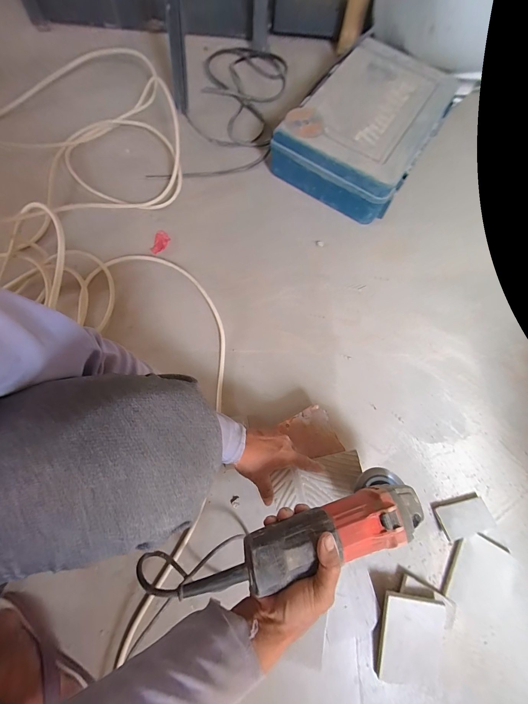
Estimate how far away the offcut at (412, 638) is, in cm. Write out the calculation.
Edges: (404, 594), (404, 684)
Actual span ≈ 14.2 cm
Apparent span = 684 - 594 = 90 px
Focal length ≈ 270 px
Depth = focal length · actual span / apparent span = 270 · 14.2 / 90 = 42.6 cm
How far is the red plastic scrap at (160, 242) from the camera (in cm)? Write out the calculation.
Edges: (165, 232), (153, 254)
Actual span ≈ 5.9 cm
Apparent span = √((165 - 153)² + (254 - 232)²) = 25 px
Depth = focal length · actual span / apparent span = 270 · 5.9 / 25 = 63.7 cm
